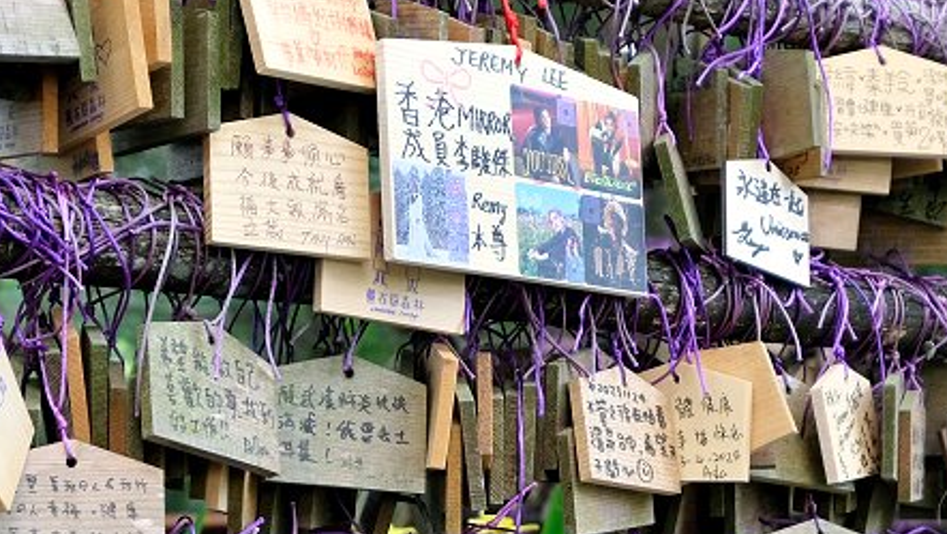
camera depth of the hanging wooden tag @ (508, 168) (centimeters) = 118.7
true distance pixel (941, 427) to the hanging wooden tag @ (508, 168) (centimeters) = 28.1
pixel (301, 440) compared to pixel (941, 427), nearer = pixel (301, 440)
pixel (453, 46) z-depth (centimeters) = 117.4
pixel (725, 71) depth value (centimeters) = 126.3
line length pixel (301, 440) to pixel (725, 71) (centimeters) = 26.9
